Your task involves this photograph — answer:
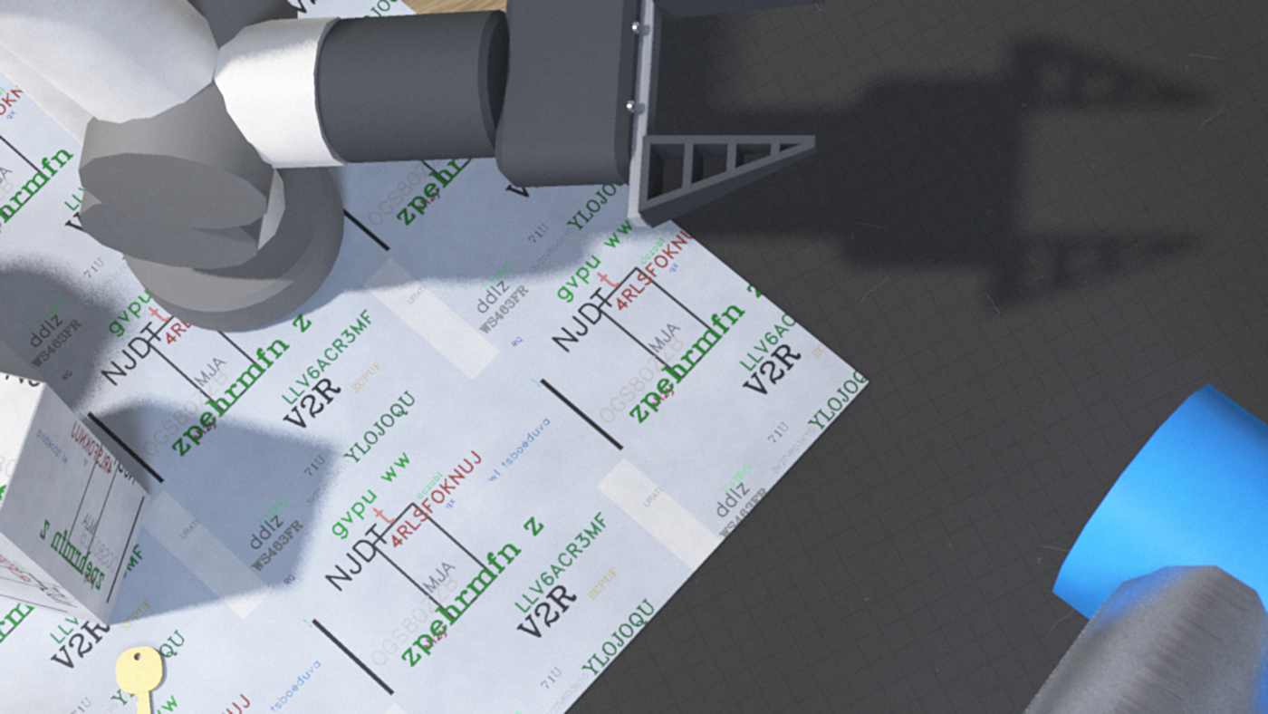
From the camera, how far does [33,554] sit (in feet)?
3.992

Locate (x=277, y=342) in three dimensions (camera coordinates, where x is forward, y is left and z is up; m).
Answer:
(1.362, 0.172, 0.007)

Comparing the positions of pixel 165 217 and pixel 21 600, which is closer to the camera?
pixel 165 217

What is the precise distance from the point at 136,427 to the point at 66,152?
15.3 centimetres

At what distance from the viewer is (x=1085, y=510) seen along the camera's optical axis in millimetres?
1292

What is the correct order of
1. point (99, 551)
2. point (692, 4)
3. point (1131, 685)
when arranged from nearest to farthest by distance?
point (1131, 685)
point (692, 4)
point (99, 551)

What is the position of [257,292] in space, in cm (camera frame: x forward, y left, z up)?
(133.4, 17.8, 3.1)

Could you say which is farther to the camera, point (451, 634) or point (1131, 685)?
point (451, 634)

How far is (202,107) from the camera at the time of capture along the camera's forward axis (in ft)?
3.839

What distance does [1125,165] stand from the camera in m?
1.347

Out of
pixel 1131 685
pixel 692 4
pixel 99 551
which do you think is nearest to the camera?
pixel 1131 685

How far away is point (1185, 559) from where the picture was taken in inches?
35.15

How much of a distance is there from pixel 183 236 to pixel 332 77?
0.150 m

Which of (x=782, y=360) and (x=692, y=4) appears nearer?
(x=692, y=4)

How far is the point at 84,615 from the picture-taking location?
1.312 metres

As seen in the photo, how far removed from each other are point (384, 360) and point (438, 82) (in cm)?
23.8

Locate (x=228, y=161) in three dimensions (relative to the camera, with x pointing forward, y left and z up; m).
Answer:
(1.171, 0.168, 0.081)

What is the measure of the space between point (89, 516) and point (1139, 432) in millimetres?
480

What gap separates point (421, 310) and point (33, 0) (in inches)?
12.56

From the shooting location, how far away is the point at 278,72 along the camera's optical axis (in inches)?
45.96

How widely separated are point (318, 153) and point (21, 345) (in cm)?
27.0

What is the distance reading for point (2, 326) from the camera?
1.381 meters

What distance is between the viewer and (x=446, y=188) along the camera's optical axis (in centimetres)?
138.0
